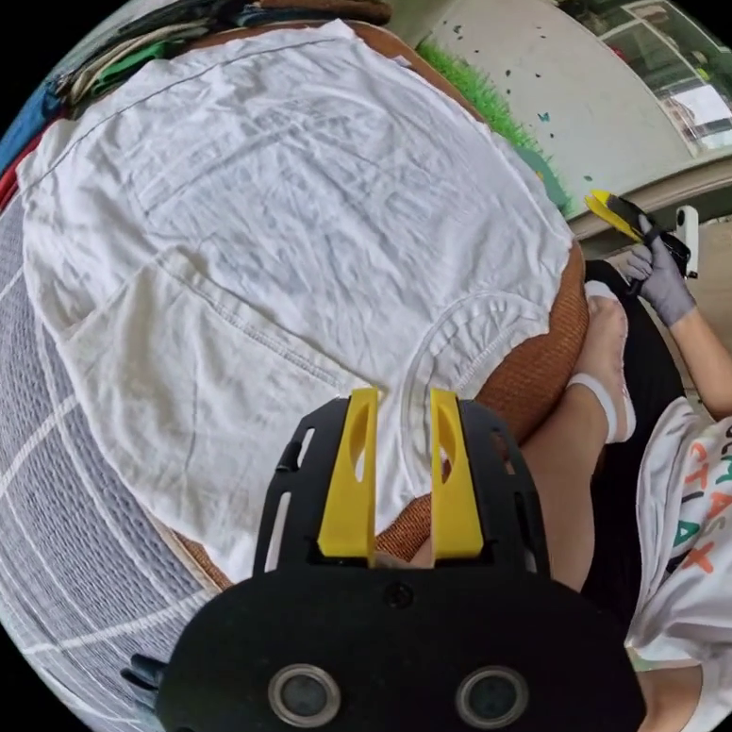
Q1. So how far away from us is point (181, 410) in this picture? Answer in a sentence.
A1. Point (181, 410) is at a depth of 0.214 meters.

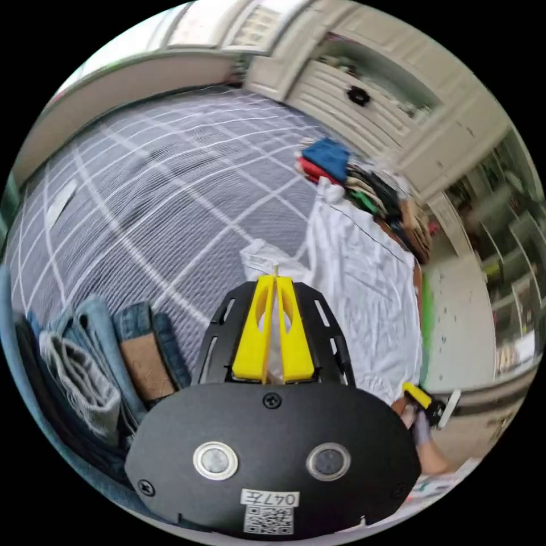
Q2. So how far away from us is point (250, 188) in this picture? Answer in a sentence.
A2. Point (250, 188) is at a depth of 0.537 meters.

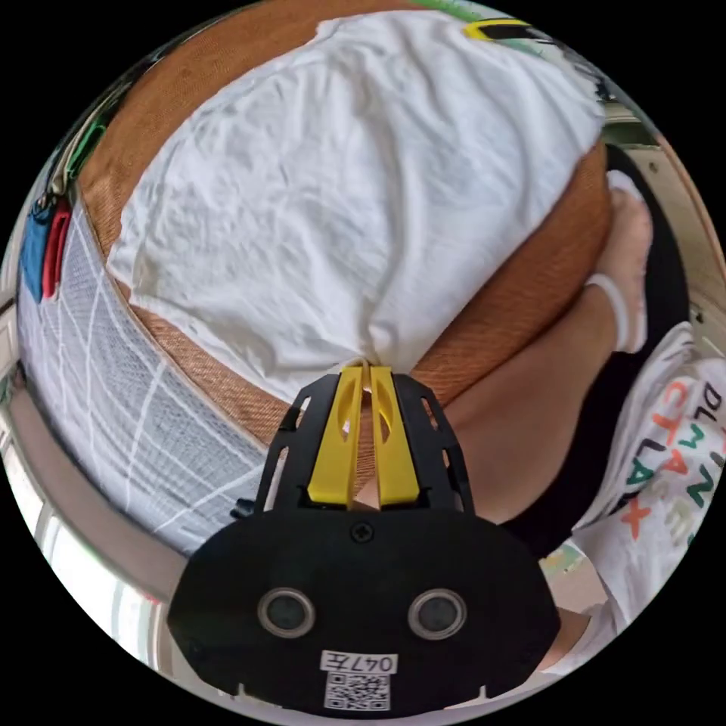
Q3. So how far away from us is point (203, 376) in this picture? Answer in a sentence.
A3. Point (203, 376) is at a depth of 0.258 meters.

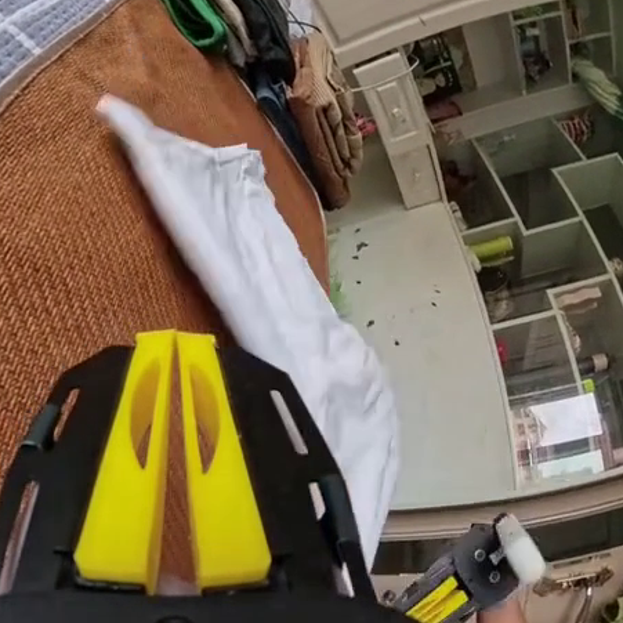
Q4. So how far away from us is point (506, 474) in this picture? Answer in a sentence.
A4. Point (506, 474) is at a depth of 1.706 meters.

